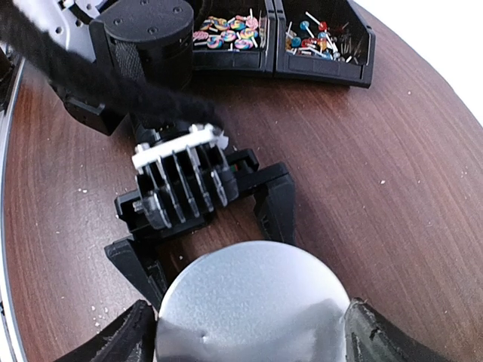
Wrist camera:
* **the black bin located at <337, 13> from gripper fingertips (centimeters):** 40.6
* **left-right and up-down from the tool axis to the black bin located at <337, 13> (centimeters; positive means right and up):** (13.8, 19.3)
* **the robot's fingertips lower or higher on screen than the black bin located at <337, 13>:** lower
